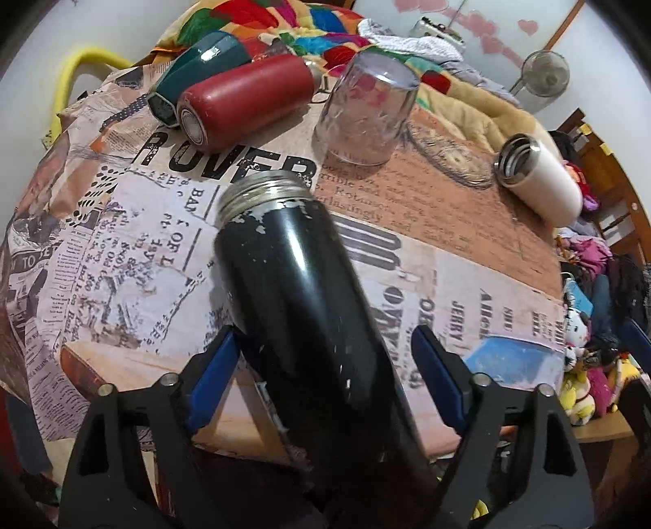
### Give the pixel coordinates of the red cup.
column 248, row 102

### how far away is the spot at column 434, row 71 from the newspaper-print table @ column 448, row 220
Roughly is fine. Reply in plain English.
I'd say 612 millimetres.

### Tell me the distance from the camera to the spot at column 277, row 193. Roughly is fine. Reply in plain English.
Close to 103 millimetres.

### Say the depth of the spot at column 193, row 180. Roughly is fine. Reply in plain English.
162 millimetres, roughly.

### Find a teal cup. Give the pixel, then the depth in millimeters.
column 199, row 69, 138 millimetres

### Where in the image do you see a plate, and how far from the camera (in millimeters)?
I don't see any plate in this image.

